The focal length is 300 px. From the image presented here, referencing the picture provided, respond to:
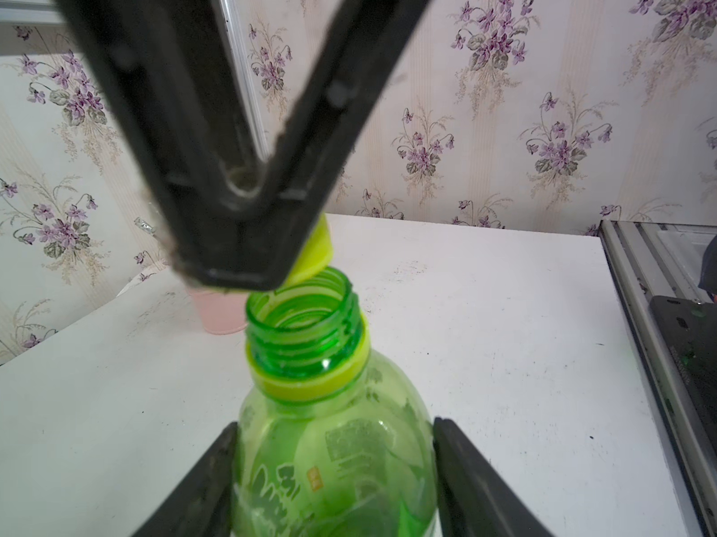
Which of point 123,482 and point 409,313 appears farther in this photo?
point 409,313

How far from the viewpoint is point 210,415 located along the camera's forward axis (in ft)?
0.966

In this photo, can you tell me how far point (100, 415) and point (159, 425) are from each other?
0.077 meters

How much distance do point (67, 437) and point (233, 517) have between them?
0.348 metres

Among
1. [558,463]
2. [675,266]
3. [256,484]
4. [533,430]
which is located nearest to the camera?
[256,484]

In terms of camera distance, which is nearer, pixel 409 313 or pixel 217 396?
pixel 217 396

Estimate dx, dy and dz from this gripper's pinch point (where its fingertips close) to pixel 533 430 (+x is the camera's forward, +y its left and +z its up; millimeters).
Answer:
(168, -152, -78)

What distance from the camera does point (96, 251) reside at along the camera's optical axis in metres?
0.492

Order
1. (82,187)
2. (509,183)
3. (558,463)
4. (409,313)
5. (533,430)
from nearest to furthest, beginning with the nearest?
(558,463) < (533,430) < (409,313) < (82,187) < (509,183)

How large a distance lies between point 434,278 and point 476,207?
0.255 m

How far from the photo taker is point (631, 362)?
310mm

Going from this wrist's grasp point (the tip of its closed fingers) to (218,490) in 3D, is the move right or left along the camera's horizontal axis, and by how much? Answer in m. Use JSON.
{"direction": "left", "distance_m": 0.030}

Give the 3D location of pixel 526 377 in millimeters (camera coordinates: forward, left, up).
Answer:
(305, -163, -100)

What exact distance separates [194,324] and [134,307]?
0.137 metres

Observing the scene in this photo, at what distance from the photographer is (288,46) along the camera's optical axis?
0.633m

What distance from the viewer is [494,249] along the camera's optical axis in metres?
0.504

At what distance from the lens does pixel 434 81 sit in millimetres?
557

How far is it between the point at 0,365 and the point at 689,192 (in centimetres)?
104.4

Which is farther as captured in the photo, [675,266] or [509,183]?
[509,183]

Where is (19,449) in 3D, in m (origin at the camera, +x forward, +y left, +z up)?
(0.280, 0.334, -0.167)

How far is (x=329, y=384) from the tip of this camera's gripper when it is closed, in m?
0.035

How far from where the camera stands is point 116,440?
281mm

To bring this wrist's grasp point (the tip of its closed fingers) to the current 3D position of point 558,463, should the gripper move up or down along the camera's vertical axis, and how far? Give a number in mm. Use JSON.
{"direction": "down", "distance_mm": 91}

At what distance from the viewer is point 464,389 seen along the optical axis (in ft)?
0.979

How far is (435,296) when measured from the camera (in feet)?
1.371

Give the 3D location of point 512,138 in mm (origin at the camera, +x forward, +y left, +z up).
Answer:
(550, -274, 217)

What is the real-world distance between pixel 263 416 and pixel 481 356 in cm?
30.1
